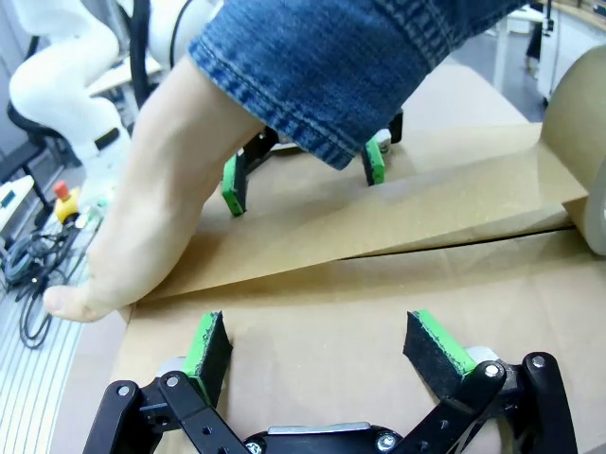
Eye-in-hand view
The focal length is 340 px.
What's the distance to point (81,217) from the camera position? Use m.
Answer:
Maybe 0.609 meters.
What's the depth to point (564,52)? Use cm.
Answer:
It's roughly 152.6 centimeters from the lens.
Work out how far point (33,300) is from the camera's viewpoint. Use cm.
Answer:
About 54.2 centimeters from the camera.
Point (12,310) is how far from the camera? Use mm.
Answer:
That's 536 millimeters.
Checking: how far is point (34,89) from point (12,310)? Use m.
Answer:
I'd say 0.466 meters.
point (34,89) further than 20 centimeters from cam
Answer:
yes
